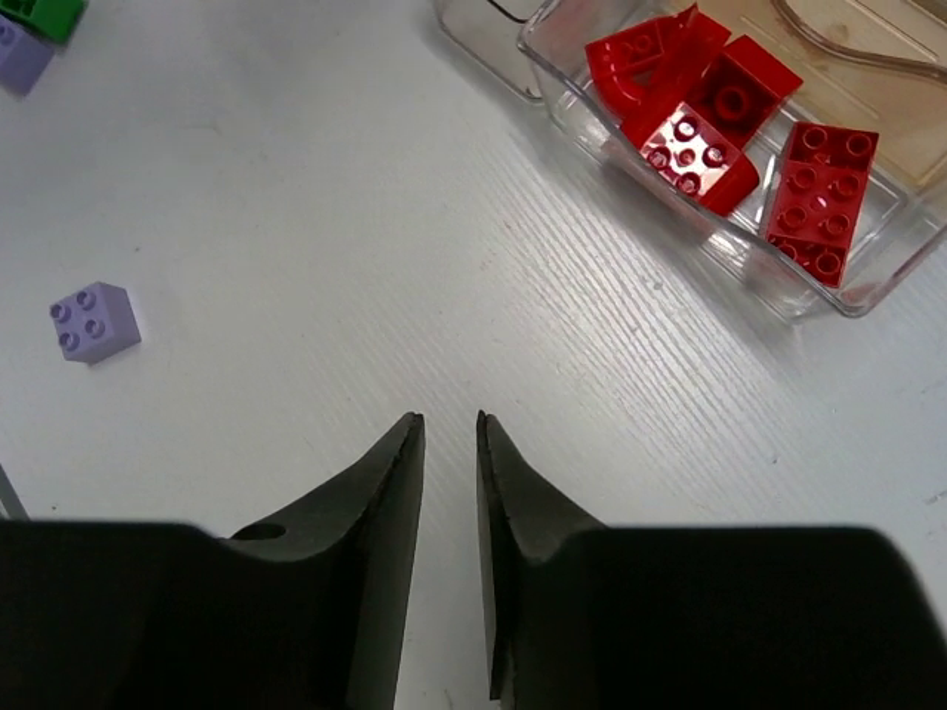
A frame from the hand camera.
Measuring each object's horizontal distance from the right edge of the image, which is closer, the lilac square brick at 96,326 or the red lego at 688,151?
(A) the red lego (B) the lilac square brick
A
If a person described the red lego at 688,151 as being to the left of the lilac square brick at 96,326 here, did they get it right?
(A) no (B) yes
A
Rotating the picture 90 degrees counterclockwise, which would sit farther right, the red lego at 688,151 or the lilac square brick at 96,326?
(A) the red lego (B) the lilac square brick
B
